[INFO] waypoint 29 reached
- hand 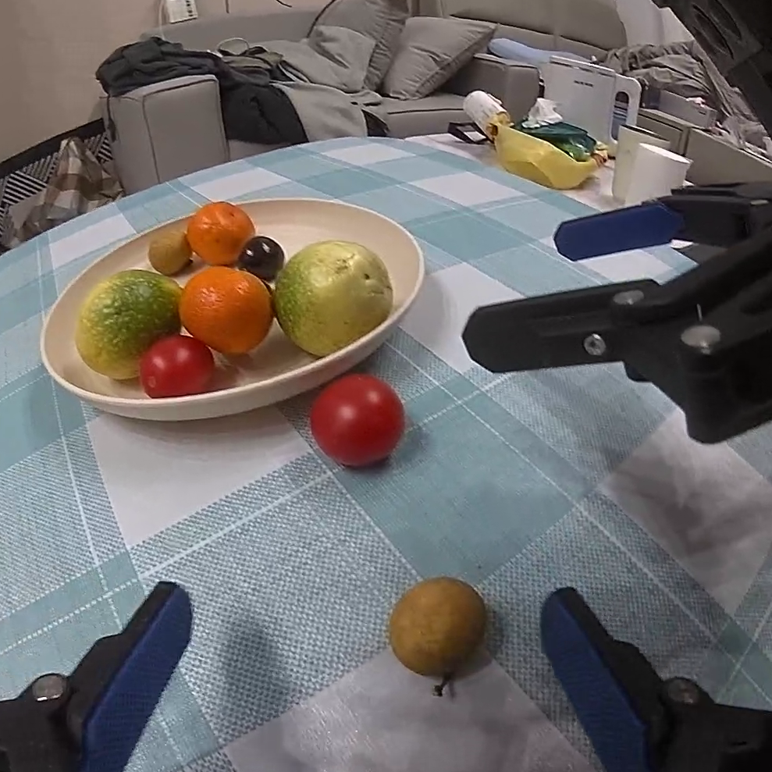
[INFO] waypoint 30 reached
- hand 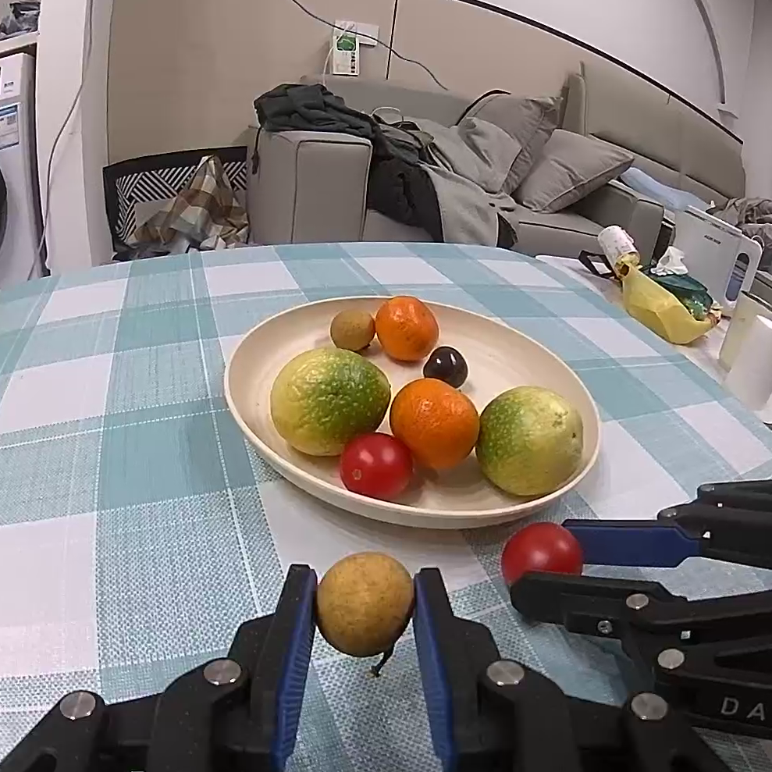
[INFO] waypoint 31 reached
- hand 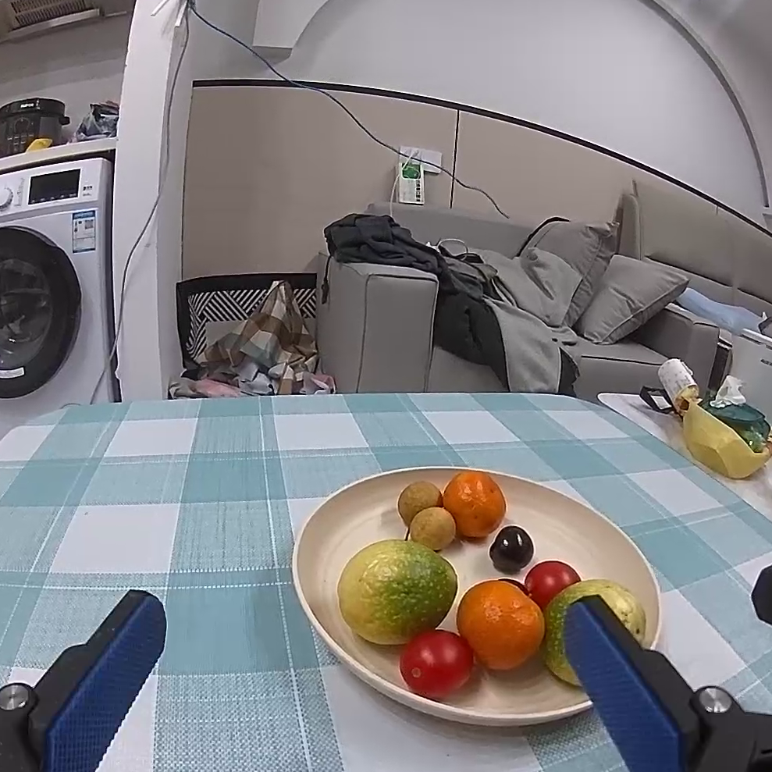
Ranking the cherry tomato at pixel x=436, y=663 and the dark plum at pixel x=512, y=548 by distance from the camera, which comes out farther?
dark plum
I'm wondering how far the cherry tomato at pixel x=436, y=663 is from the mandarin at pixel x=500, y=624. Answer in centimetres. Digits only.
3.0
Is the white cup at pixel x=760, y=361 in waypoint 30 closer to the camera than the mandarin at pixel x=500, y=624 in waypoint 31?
no
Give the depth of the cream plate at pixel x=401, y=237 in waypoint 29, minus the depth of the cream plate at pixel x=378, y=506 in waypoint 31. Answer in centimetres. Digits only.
-6.6
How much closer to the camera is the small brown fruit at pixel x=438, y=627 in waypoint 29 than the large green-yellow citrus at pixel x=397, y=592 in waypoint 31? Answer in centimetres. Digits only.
7.7
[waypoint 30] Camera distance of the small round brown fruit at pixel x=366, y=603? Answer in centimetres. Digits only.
10.7
